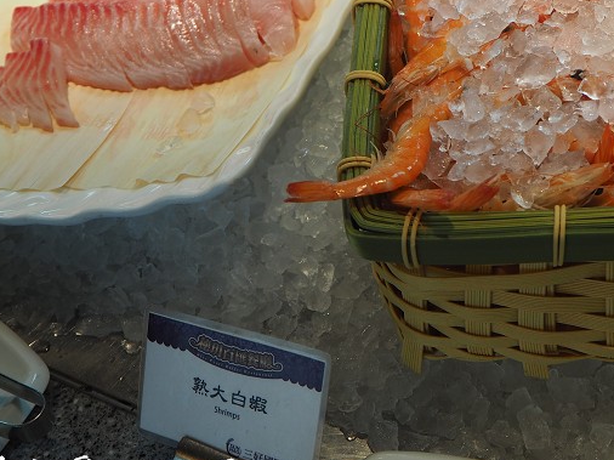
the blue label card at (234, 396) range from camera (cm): 62.9
